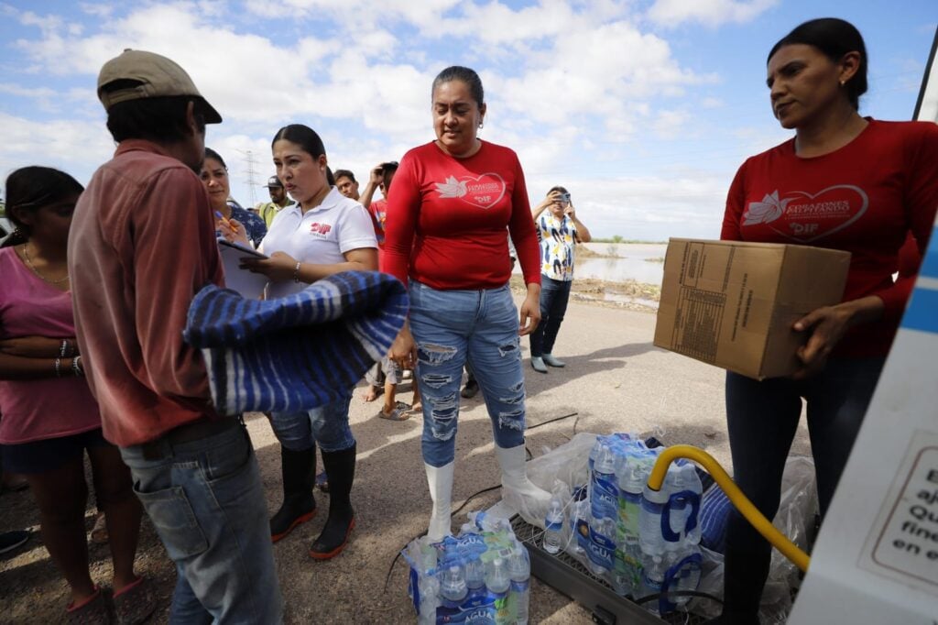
<question>hey which is further back, the yellow hose or the plastic-wrapped water bottle pack at (471, 575)</question>
<answer>The plastic-wrapped water bottle pack.</answer>
<question>I'm trying to tell which is farther from the camera, pixel (339, 481) or the cardboard box.</question>
<answer>Pixel (339, 481).</answer>
<question>Find the real distance, not the image one, between the plastic-wrapped water bottle pack at (471, 575) and the cardboard box at (745, 301).</question>
<answer>1.13 metres.</answer>
<question>What's the camera's distance to pixel (464, 168)?</question>
<answer>1.82 metres.</answer>
